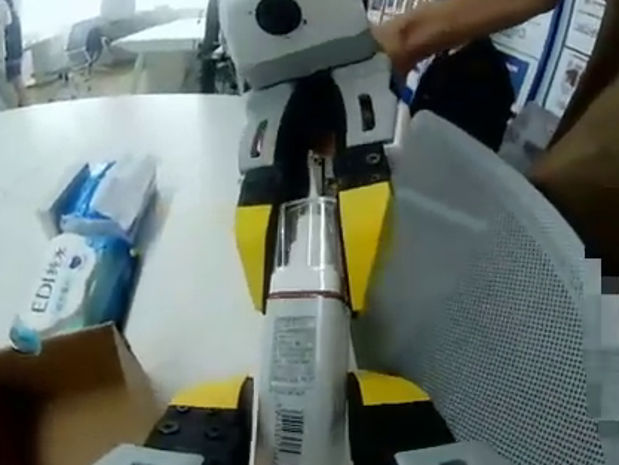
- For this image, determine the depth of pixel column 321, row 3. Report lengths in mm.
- 126 millimetres
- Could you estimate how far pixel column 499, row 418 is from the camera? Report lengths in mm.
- 177 millimetres
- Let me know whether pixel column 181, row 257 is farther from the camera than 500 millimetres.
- No
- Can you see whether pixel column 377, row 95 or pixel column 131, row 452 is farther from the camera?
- Pixel column 377, row 95
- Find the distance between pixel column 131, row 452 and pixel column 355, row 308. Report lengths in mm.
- 86 millimetres
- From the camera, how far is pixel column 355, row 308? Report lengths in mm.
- 110 millimetres
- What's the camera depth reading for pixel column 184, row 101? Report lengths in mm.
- 738 millimetres
